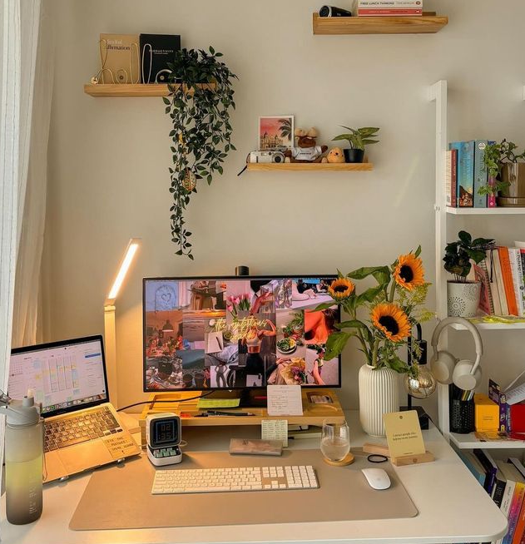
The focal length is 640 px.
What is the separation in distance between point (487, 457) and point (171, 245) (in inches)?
51.4

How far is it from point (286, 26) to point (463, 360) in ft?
4.17

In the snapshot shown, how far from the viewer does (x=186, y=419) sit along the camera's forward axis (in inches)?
76.7

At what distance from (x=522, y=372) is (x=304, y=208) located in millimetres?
978

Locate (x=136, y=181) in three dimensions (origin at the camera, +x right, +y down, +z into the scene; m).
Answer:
(-0.44, -0.32, 2.24)

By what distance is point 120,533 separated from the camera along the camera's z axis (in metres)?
1.46

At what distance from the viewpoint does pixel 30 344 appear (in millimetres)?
1989

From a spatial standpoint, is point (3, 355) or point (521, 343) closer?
point (3, 355)

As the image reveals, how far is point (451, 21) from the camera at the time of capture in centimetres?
221

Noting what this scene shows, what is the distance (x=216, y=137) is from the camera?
2.12 metres

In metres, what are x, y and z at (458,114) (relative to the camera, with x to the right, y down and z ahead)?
(0.68, -0.55, 2.25)

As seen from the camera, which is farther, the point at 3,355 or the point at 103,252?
the point at 103,252

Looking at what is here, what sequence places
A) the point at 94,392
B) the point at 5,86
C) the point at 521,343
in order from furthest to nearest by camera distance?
the point at 521,343 → the point at 94,392 → the point at 5,86

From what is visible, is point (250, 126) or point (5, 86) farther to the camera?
point (250, 126)

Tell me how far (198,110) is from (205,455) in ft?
3.63

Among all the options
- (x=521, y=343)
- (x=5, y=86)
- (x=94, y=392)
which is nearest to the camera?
(x=5, y=86)

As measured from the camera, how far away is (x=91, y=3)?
217cm

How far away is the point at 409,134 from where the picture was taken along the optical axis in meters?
2.25

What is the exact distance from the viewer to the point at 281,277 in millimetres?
2094

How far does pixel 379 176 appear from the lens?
2257 mm

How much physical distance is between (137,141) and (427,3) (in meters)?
1.10

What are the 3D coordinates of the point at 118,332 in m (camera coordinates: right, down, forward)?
(-0.51, 0.22, 2.28)

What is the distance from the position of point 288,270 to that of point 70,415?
0.88 m
